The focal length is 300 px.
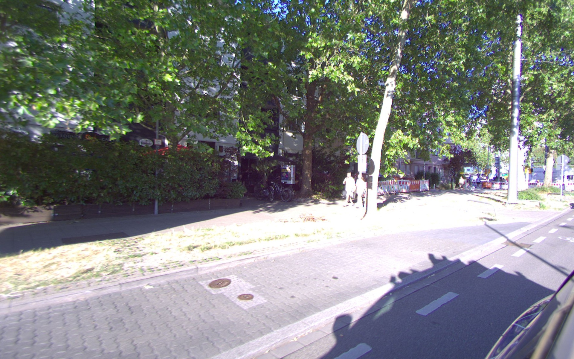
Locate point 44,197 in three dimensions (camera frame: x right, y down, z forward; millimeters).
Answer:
(-6869, 591, 8557)

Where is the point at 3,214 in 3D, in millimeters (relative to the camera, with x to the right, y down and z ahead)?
(-7390, 979, 7836)

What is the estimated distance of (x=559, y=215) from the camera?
38.8ft

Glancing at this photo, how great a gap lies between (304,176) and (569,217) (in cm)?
1174

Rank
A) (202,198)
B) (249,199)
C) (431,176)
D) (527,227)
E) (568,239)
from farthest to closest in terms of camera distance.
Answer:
(431,176) > (249,199) > (202,198) > (527,227) > (568,239)

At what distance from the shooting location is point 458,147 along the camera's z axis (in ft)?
125

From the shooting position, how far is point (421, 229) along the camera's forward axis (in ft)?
26.0

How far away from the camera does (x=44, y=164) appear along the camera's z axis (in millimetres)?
8629

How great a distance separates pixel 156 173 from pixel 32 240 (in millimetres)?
4393

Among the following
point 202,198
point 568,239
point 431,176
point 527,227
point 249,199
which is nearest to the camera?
point 568,239

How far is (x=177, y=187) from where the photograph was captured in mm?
10519

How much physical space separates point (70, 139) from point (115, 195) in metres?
2.22

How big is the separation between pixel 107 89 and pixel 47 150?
464cm

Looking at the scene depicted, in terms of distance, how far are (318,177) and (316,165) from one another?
34.4 inches

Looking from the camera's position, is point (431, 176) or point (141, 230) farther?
point (431, 176)

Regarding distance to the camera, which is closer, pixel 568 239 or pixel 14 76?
pixel 14 76

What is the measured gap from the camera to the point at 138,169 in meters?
9.74

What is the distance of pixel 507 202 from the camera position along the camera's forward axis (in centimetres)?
1540

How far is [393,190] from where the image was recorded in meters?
23.3

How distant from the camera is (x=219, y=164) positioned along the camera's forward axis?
11722mm

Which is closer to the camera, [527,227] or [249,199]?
[527,227]

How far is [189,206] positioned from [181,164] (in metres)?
1.66

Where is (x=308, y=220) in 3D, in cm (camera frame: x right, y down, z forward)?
(74, 128, 893)
